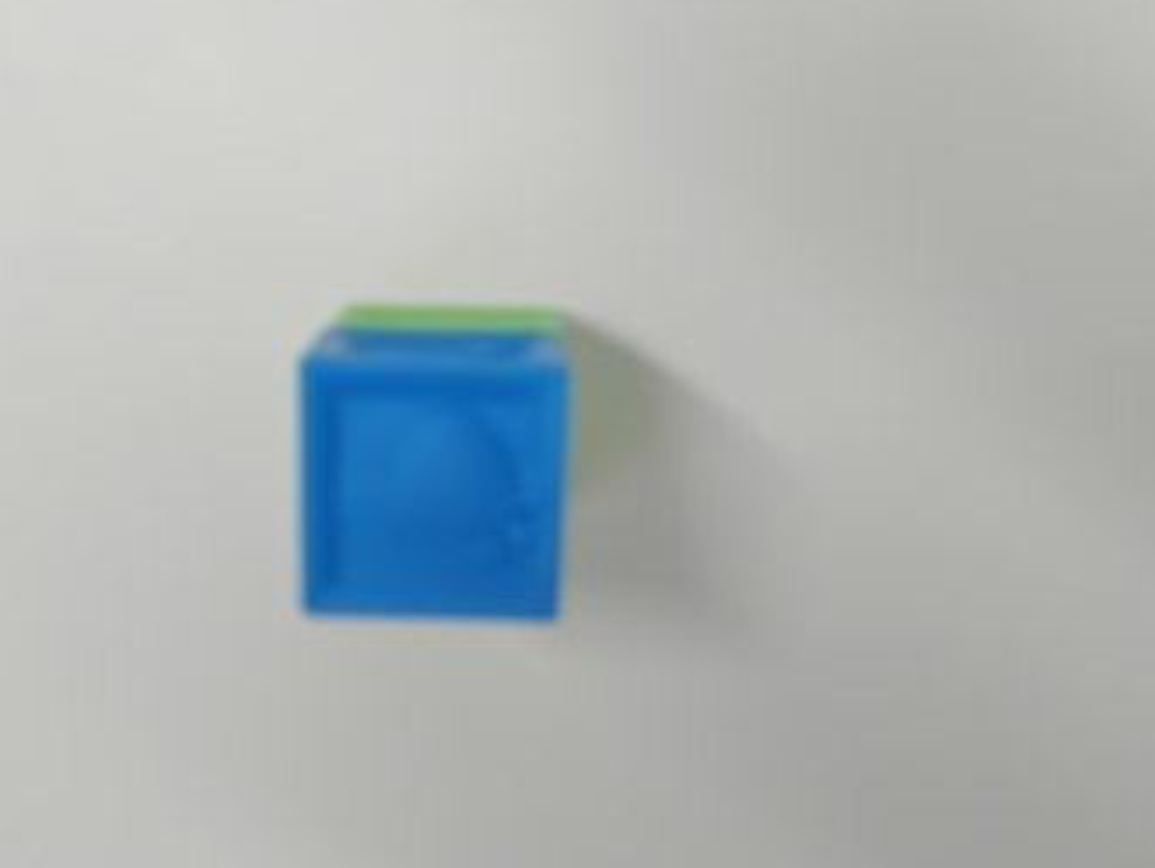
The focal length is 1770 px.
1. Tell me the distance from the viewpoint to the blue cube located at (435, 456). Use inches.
14.1 inches
